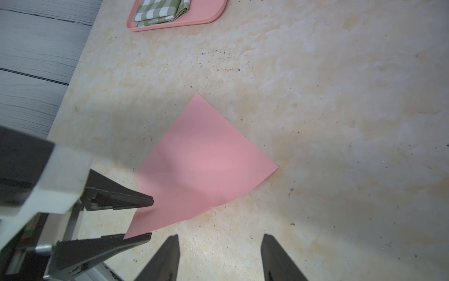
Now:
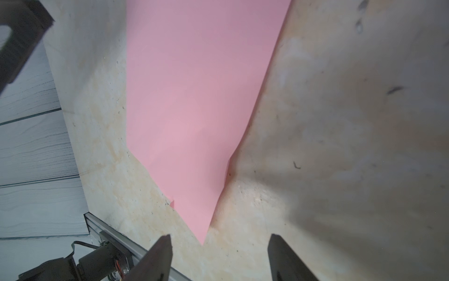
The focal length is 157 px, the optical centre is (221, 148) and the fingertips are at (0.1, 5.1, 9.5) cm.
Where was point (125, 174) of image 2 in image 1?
[117, 181]
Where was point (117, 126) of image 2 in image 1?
[136, 146]
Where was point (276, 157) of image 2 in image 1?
[243, 228]
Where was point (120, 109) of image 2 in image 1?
[148, 138]
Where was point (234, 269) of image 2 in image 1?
out of view
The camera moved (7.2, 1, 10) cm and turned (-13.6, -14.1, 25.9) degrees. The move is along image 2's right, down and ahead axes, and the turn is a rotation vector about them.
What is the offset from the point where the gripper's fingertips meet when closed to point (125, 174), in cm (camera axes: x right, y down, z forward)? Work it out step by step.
In image 1: (117, 181)
Lens distortion: small
Corrected for the turn = (117, 181) rotated by (13.6, 14.1, -25.9) degrees = (181, 171)
Parallax in x = 181 - 125 = 56 px
Pixels from centre = 181 - 221 = -40 px
Depth = (focal length * move right - pixels from centre * move ahead) / parallax = (157 * 7.2 - (-40) * 10) / 56 = (1130.4 - (-400)) / 56 = 1530.4 / 56 = 27.3 cm
Right of the camera ~ -16.7 cm
Down from the camera ~ 4.1 cm
From the fingertips = (right, down, depth) - fingertips = (-16.7, 4.1, 27.3) - (0.1, 5.1, 9.5) = (-16.8, -1.0, 17.8) cm
Between the fingers? no
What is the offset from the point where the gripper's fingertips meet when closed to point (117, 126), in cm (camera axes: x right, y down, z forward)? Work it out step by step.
In image 1: (136, 146)
Lens distortion: small
Corrected for the turn = (136, 146) rotated by (13.6, 14.1, -25.9) degrees = (179, 137)
Parallax in x = 179 - 117 = 62 px
Pixels from centre = 179 - 221 = -42 px
Depth = (focal length * move right - pixels from centre * move ahead) / parallax = (157 * 7.2 - (-42) * 10) / 62 = (1130.4 - (-420)) / 62 = 1550.4 / 62 = 25.0 cm
Right of the camera = (x - centre x) * depth / focal length = (117 - 221) * 25.0 / 157 = -16.6 cm
Down from the camera = (y - centre y) * depth / focal length = (126 - 148) * 25.0 / 157 = -3.5 cm
From the fingertips = (right, down, depth) - fingertips = (-16.6, -3.5, 25.0) - (0.1, 5.1, 9.5) = (-16.7, -8.6, 15.5) cm
Between the fingers? no
